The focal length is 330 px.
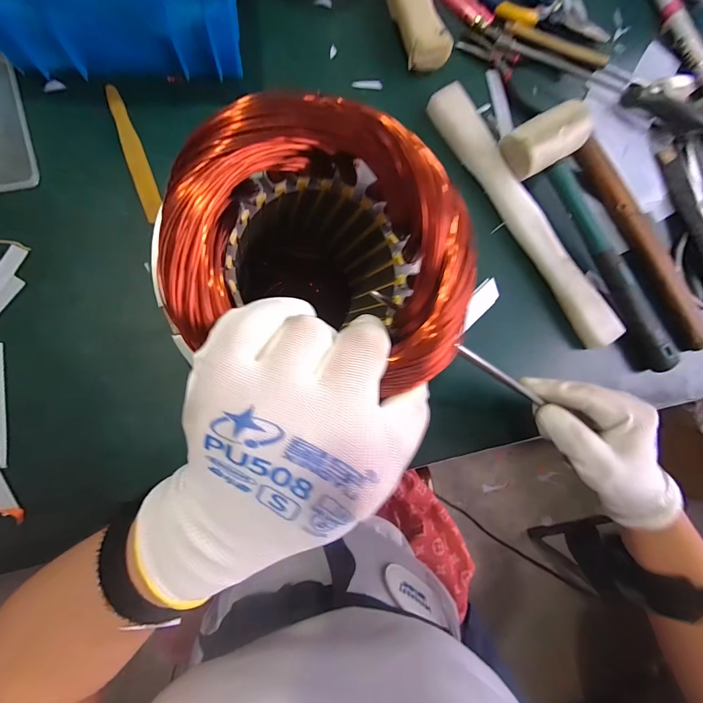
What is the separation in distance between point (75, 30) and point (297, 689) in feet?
1.596

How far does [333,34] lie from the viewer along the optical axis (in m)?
0.338

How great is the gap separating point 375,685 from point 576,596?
50.15 inches

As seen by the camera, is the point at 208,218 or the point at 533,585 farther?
the point at 533,585

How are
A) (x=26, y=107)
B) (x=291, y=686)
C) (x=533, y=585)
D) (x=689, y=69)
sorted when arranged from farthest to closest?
1. (x=533, y=585)
2. (x=689, y=69)
3. (x=26, y=107)
4. (x=291, y=686)

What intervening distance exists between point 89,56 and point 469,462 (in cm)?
121.7

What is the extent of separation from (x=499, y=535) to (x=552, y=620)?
29.1cm

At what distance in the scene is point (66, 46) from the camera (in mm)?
268

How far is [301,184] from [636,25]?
522 millimetres

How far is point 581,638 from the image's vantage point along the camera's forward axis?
1071 mm

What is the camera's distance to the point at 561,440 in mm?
249

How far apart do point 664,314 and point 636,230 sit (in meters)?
0.100

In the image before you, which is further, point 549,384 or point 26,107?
point 26,107

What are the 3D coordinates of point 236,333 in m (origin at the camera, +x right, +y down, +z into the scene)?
(-0.040, -0.006, 0.116)

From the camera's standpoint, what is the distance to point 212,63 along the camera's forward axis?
0.291 meters

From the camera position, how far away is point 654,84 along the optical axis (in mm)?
380

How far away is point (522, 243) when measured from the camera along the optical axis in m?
0.340

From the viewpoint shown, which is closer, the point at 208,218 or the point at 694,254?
the point at 208,218

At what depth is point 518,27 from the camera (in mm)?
359

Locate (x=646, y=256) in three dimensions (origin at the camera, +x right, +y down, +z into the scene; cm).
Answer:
(30.9, -10.0, 35.0)

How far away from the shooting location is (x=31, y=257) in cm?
28.0

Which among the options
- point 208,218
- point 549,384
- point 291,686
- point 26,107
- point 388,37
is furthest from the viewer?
point 388,37

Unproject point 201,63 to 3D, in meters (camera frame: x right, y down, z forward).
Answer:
(-0.131, -0.251, 0.291)
